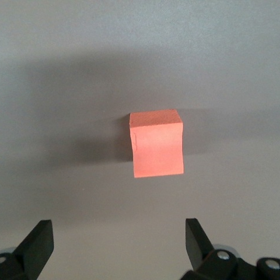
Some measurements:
<question>What distance separates the orange block at x=157, y=144 from the camera?</question>
<answer>25.9 cm.</answer>
<question>In three-dimensional space, how far apart are the orange block at x=157, y=144 and point x=220, y=193?</question>
<answer>16.4 cm.</answer>
<question>Checking: how far is point x=259, y=197 from my camera right now?</question>
<answer>36.0 cm.</answer>
<question>If I'm looking through this camera, how far away is point x=220, y=193?</question>
<answer>35.6 cm.</answer>
<question>How far do you reckon point x=170, y=27 is from point x=259, y=197?</question>
<answer>28.7 cm.</answer>
<question>Let me know the depth of point x=170, y=27.</question>
<answer>26.6 cm.</answer>
<question>From this vantage point, how far off is point x=55, y=108?</question>
<answer>30.2 cm.</answer>
